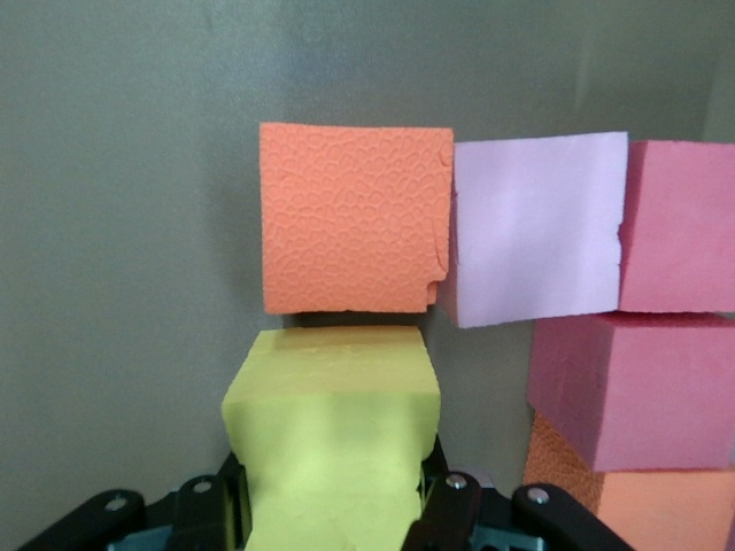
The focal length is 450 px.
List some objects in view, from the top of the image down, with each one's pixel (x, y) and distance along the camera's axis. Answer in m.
1. orange foam block: [354, 218], 0.138 m
2. pink foam block: [535, 224], 0.142 m
3. pink foam block: [678, 230], 0.146 m
4. pink foam block: [628, 392], 0.161 m
5. orange foam block: [650, 510], 0.180 m

